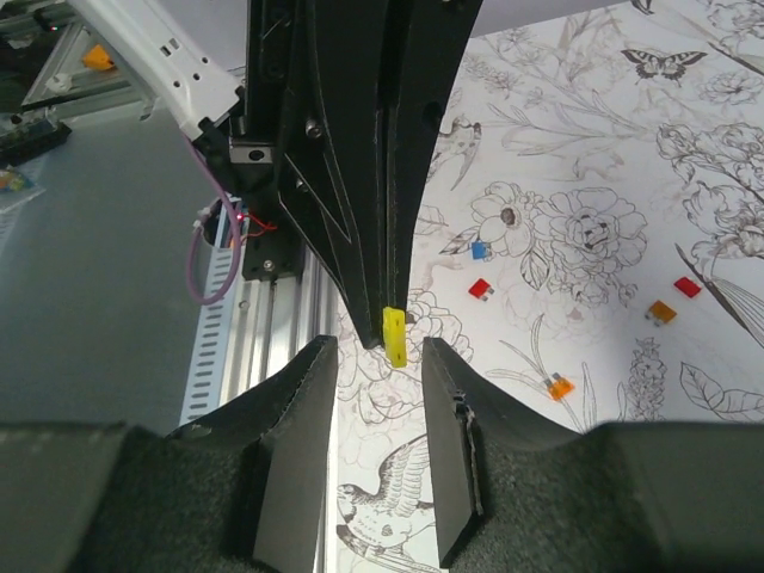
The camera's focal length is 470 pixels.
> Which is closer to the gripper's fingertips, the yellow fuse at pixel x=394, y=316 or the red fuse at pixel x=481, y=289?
Should be the yellow fuse.
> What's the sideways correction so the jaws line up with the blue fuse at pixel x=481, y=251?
Roughly 10.4 cm to the right.
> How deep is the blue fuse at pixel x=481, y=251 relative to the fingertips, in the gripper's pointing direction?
I'd say 25.7 cm.
